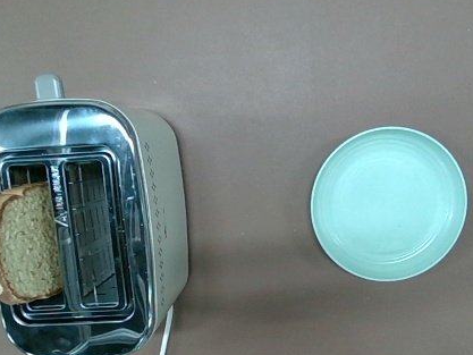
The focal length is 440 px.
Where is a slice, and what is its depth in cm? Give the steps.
Location: (15, 222)
Edge pixels: (10, 190), (26, 302)
Size in pixels = sqrt((26 - 10)**2 + (302 - 190)**2) = 113 px
Real size ~ 10.1 cm
Distance from the camera = focal length * real size / size in pixels = 440 * 10.1 / 113 = 39.3 cm
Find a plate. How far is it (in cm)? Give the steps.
Location: (388, 192)
Edge pixels: (311, 204), (466, 204)
Size in pixels = 466 - 311 = 155 px
Real size ~ 19.9 cm
Distance from the camera = focal length * real size / size in pixels = 440 * 19.9 / 155 = 56.5 cm
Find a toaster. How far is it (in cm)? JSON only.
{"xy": [106, 158], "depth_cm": 39.7}
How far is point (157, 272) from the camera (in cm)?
43.2
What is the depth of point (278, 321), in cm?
60.9
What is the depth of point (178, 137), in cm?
57.4
